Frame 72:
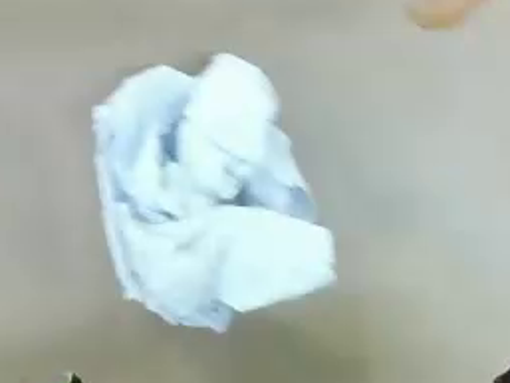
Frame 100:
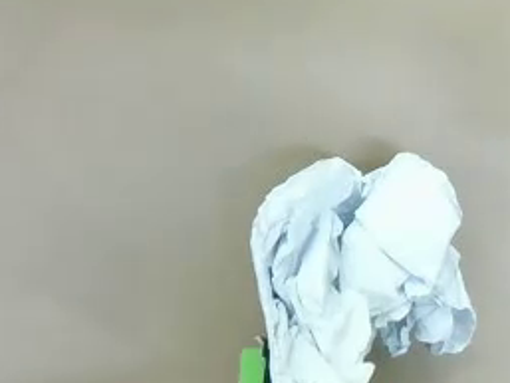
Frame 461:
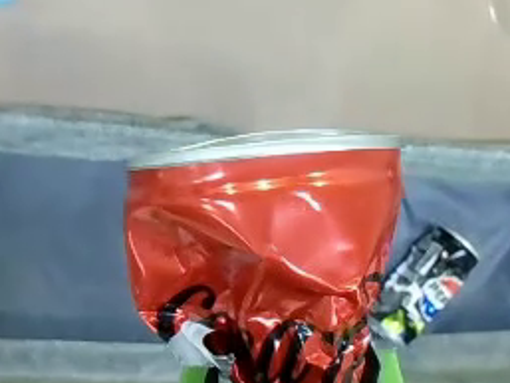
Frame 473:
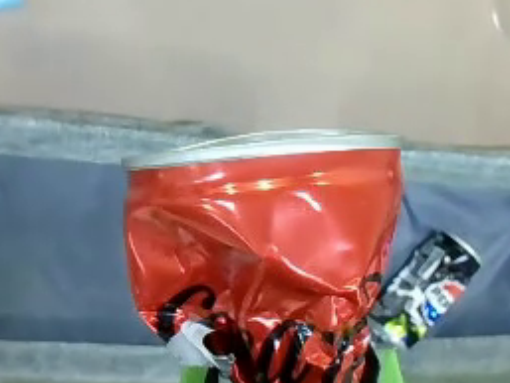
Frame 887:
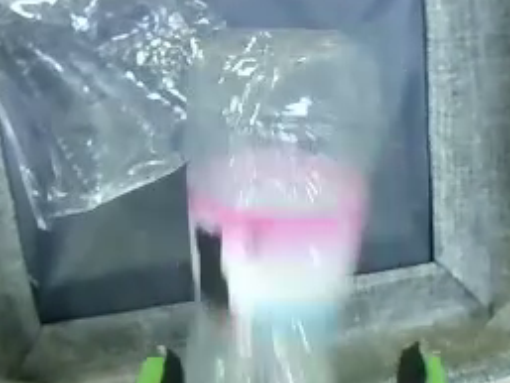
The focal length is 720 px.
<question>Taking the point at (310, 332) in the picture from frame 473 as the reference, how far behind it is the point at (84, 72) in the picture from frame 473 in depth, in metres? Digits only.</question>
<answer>0.436</answer>
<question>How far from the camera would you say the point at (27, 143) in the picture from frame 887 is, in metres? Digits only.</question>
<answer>0.328</answer>
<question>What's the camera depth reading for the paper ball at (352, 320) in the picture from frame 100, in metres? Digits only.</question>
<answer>0.133</answer>
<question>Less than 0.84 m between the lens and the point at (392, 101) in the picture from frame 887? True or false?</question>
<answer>true</answer>
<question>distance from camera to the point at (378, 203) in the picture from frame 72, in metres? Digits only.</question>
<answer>0.188</answer>
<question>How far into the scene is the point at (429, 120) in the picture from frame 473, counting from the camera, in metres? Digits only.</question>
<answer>0.662</answer>
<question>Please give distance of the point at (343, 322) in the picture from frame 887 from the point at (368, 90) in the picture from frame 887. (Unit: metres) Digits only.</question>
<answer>0.119</answer>
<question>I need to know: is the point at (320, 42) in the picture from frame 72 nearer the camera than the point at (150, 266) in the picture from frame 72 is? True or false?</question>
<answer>false</answer>
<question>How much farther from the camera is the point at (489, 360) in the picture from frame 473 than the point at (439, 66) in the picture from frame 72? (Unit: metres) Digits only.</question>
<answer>0.517</answer>
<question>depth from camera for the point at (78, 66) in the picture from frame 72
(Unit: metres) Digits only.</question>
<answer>0.179</answer>
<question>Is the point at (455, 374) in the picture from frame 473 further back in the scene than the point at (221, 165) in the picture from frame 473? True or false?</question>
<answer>true</answer>
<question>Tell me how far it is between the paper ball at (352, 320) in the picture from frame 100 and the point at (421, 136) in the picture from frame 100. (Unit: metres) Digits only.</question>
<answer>0.047</answer>
